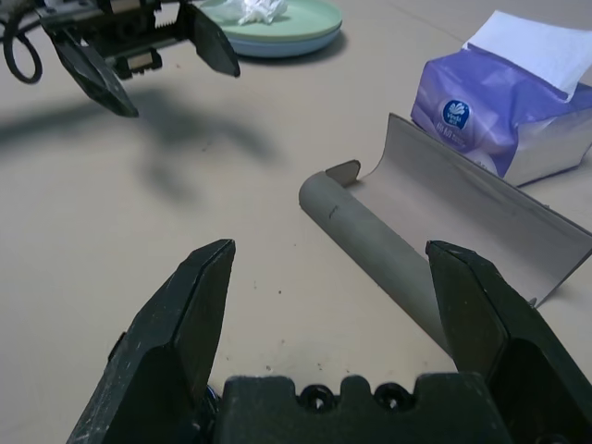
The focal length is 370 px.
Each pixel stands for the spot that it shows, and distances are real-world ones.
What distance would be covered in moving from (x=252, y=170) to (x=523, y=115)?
20.3 cm

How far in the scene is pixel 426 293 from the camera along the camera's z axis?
7.61 inches

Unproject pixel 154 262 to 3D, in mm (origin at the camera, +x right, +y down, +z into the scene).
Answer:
(-86, 25, 221)

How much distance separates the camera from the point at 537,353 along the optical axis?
0.07m

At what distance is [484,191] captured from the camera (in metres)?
0.22

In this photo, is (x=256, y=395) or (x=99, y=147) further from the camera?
(x=99, y=147)

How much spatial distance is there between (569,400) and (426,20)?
2.029ft

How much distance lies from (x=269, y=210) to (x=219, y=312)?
0.15m

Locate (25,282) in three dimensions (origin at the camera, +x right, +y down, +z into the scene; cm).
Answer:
(-15.5, 3.6, 20.5)

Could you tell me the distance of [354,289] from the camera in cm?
21.5

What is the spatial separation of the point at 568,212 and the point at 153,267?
299 mm

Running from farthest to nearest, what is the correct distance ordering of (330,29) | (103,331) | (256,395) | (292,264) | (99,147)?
1. (330,29)
2. (99,147)
3. (292,264)
4. (103,331)
5. (256,395)

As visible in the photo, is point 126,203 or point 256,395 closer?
point 256,395

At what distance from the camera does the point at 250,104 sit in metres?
0.36

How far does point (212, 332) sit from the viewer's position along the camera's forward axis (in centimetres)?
10.0

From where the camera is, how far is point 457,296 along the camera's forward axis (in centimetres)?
10.0

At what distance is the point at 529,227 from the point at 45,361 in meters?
0.27

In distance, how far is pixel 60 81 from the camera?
0.37 meters

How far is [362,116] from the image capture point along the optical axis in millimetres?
353

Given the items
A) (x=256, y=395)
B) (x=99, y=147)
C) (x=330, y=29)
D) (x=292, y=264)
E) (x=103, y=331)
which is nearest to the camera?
(x=256, y=395)

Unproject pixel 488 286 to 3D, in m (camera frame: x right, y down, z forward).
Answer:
(0.048, 0.016, 0.090)

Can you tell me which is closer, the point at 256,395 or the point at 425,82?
the point at 256,395
